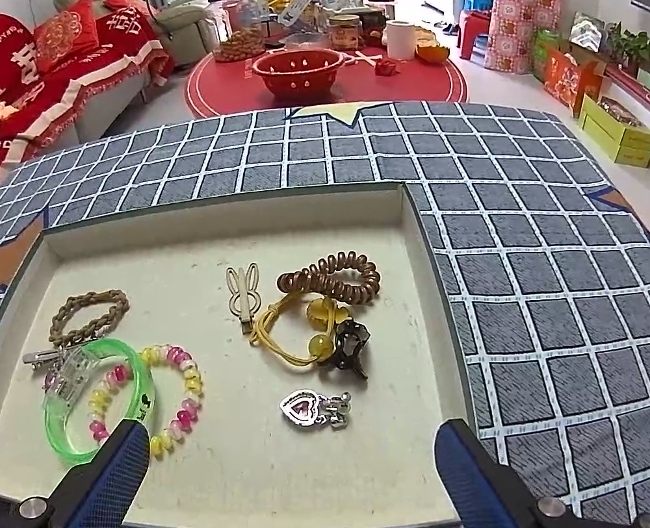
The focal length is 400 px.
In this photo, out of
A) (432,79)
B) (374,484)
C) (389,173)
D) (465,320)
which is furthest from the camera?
(432,79)

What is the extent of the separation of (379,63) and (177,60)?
1838 mm

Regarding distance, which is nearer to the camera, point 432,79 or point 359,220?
point 359,220

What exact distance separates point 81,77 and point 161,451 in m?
1.67

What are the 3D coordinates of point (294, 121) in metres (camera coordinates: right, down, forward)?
(-0.031, -0.159, 0.425)

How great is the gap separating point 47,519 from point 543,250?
0.31 meters

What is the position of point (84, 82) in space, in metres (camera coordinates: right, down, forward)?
(-0.930, -0.774, 1.281)

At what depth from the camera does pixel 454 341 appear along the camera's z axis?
18.3 centimetres

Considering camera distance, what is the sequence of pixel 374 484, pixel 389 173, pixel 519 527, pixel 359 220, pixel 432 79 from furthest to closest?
pixel 432 79 → pixel 389 173 → pixel 359 220 → pixel 374 484 → pixel 519 527

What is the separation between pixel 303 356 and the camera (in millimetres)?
212

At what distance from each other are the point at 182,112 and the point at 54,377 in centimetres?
191.8

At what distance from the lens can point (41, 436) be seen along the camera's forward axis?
0.589 ft

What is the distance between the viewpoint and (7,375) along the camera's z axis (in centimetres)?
20.7

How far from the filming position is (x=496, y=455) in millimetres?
168

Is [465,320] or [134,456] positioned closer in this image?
[134,456]

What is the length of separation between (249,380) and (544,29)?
103.55 inches

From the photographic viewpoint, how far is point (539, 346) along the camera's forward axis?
21.1 centimetres

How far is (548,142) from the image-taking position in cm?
37.8

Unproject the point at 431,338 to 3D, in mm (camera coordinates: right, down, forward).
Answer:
(60, 40, 215)

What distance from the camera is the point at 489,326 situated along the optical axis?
22.3 cm

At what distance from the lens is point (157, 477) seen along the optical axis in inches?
6.53

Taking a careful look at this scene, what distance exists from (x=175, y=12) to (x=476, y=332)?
251.8cm

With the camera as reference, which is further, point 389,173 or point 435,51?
point 435,51
